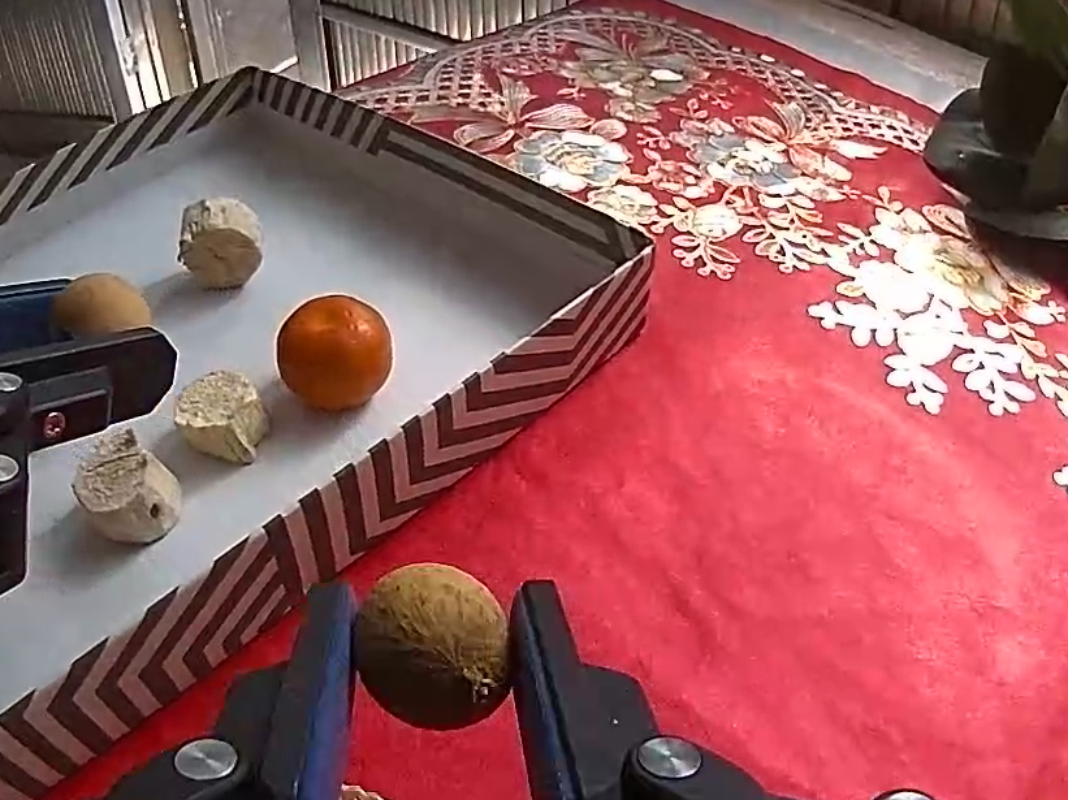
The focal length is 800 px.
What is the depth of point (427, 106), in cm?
37.6
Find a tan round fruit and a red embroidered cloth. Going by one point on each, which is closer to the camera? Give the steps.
Tan round fruit: pixel (428, 627), depth ≈ 11.0 cm
Red embroidered cloth: pixel (883, 522), depth ≈ 19.9 cm
Compare the depths: 11.0 < 19.9
Closer to the camera: tan round fruit
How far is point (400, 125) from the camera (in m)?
0.298
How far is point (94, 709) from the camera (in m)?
0.156
